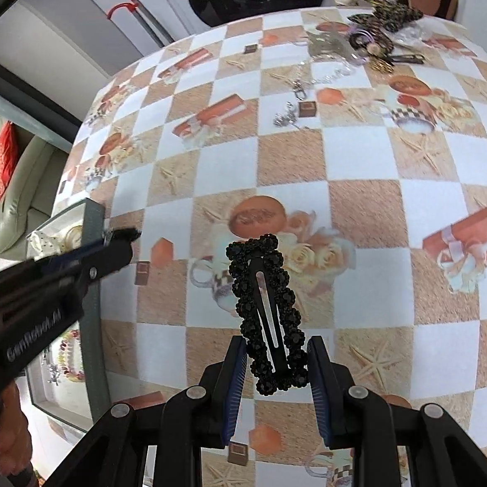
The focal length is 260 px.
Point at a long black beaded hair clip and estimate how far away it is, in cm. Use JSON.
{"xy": [255, 256], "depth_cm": 12.9}
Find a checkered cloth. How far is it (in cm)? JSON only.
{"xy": [359, 188], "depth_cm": 20.5}
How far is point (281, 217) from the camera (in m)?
0.22
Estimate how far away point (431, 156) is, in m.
0.19
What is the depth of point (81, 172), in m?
0.31
